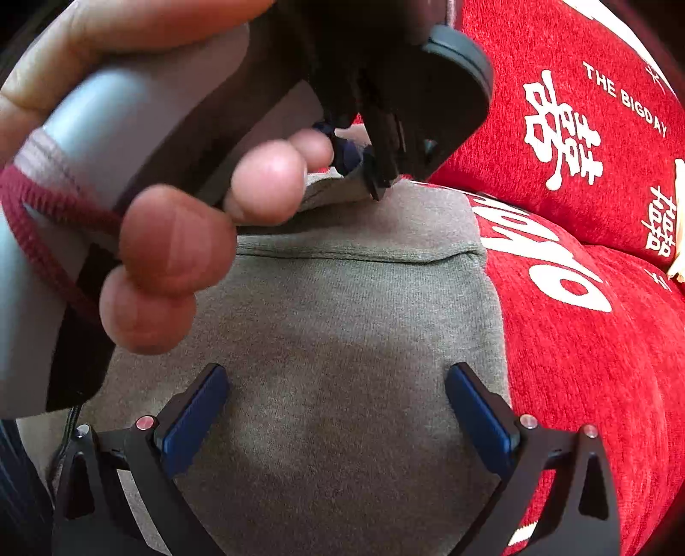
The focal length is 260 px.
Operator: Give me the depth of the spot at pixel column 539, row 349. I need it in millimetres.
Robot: 122 millimetres
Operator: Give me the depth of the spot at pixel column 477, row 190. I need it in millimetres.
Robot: 337 millimetres
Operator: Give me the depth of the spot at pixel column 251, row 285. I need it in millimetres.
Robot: 157 millimetres
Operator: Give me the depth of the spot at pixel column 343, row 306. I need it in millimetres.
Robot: 144 millimetres
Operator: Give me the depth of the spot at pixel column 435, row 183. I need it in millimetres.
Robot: 357 millimetres
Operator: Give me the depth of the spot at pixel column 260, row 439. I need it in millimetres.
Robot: 93 millimetres
